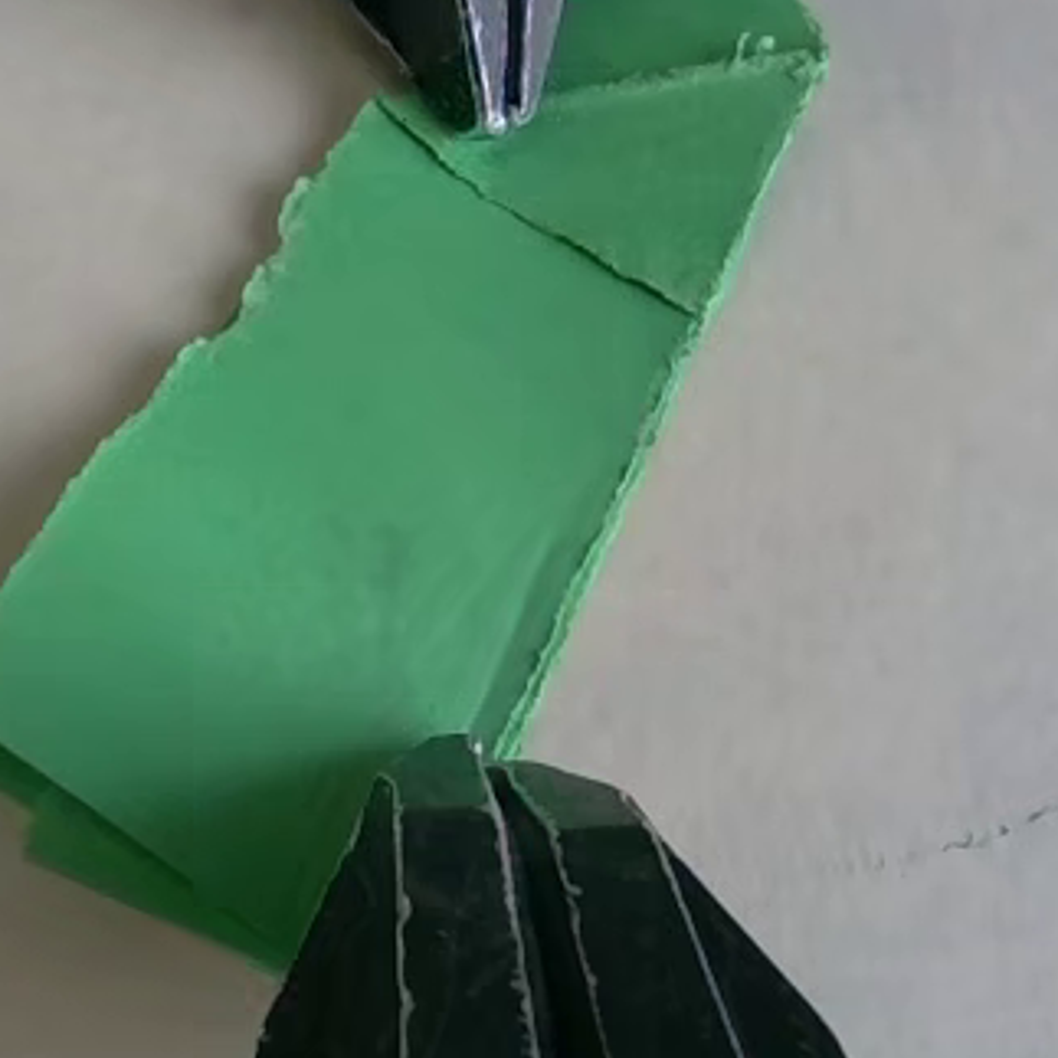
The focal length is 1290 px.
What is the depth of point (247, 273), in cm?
12.4
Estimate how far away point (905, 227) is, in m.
0.13
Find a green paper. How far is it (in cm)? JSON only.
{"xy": [319, 565], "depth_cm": 11.3}
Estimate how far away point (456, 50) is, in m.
0.12
